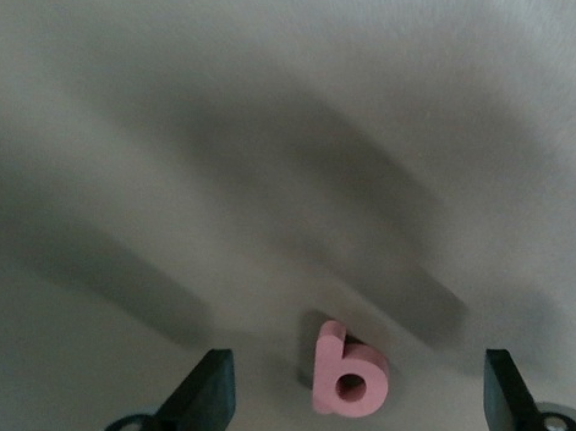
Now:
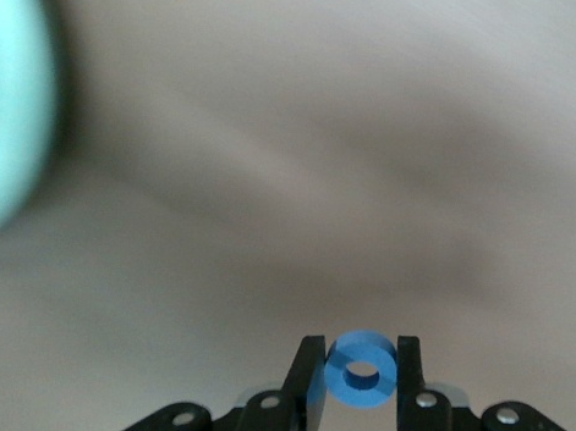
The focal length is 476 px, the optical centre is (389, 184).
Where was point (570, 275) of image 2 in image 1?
[394, 334]
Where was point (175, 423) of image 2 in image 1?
on the gripper
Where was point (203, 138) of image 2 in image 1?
out of view
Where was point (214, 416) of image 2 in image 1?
on the gripper
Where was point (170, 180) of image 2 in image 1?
out of view
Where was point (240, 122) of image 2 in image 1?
out of view
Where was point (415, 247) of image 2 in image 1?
[186, 272]
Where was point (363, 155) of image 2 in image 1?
[115, 133]
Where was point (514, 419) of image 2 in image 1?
on the gripper
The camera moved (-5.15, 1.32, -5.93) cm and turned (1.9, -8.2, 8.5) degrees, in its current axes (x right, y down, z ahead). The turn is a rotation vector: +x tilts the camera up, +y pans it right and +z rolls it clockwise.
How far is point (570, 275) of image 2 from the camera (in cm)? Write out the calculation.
In image 1: (394, 334)
Lens distortion: small
With the camera's turn undone = (394, 334) rotated by (-1.9, 8.2, -8.5) degrees = (487, 346)
Shift in x = 487 - 570 = -83 px
Pixels from centre = 487 - 389 = 98 px
Depth = (focal length * move right - pixels from centre * move ahead) / shift = (476 * (-5.15) - 98 * (-5.93)) / (-83) = (-2451.4 - (-581.14)) / (-83) = -1870.26 / (-83) = 22.5 cm
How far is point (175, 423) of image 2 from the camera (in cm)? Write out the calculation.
In image 1: it moves with the camera, so can't triangulate
Depth by eye: about 10.6 cm
